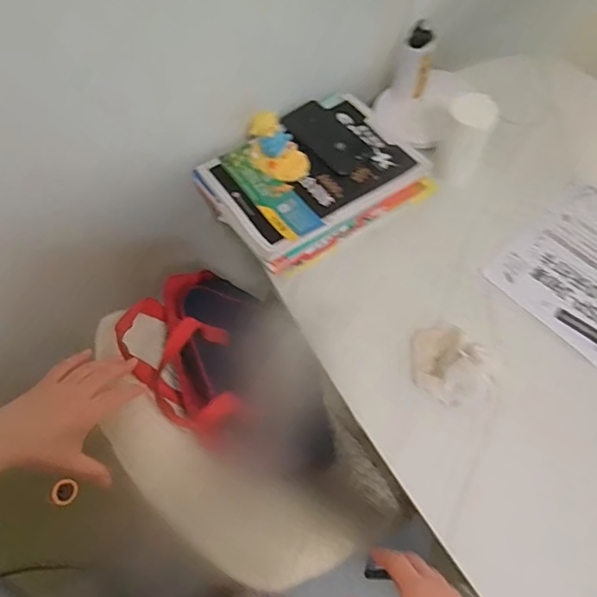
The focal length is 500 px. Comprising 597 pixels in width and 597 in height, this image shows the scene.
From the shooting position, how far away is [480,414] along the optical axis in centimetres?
61.2

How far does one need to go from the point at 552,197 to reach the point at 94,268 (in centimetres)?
86.5

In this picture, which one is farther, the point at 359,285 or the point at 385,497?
the point at 385,497

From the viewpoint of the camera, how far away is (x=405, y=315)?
711 mm

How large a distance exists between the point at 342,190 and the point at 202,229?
1.396ft

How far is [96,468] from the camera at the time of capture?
498 millimetres

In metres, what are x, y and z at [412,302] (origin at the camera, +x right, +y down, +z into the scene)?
(0.166, 0.006, 0.723)

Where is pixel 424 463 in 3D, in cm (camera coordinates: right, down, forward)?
(15.5, 20.3, 61.2)

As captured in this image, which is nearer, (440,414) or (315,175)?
(440,414)

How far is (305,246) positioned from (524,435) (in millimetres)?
397

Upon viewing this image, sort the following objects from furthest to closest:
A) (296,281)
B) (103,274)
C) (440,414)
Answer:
1. (103,274)
2. (296,281)
3. (440,414)

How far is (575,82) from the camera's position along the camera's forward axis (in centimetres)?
98.6

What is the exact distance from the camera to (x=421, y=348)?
26.79 inches

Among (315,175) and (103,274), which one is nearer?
(315,175)

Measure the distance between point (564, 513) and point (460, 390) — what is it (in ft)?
0.70

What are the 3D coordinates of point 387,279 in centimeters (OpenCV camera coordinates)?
(13.3, -2.9, 74.2)

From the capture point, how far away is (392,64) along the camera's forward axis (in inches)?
34.13

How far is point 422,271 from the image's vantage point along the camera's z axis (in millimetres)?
756

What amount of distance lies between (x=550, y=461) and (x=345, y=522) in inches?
11.16

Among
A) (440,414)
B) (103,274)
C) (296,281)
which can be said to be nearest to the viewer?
(440,414)

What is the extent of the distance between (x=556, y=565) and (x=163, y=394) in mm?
533

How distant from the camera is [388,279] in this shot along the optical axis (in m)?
0.74

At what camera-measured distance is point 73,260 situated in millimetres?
978
